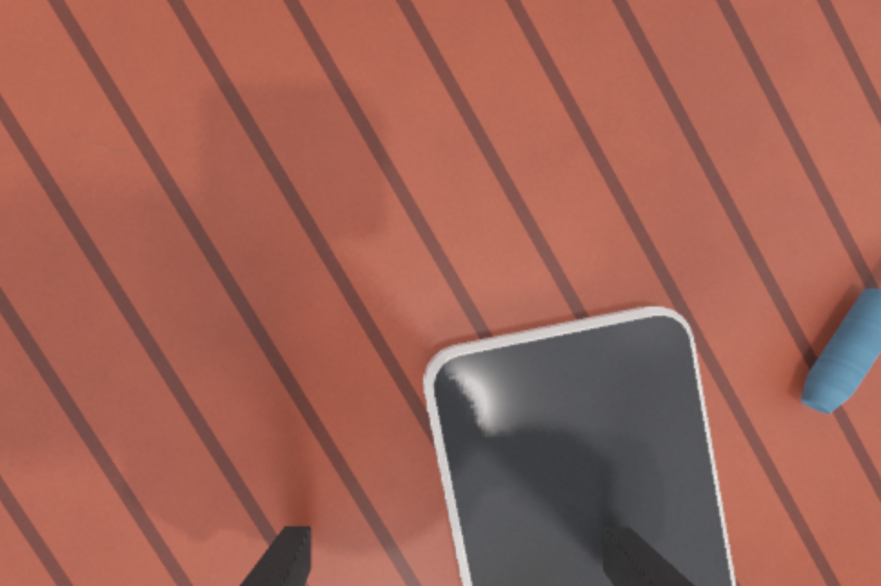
By how much should the gripper move forward to bring its tips level with the plug (inches)? Just the number.
0.2

Q: lateral offset of the phone from the end effector's fingertips. [inches]
right 1.1

How far am I from the spot at pixel (742, 158), measured at the fingertips (inches)? Just the number.
5.0

How big is the sideways gap from the hand to the plug, and which way (inches)?
right 4.0

From the tips of the fingers, how far is it to the spot at pixel (533, 22) (inches)? Just the number.
5.4

Along the tool's pointing axis, how far past the tip is the spot at pixel (520, 280) (inches)? Just the number.
0.3

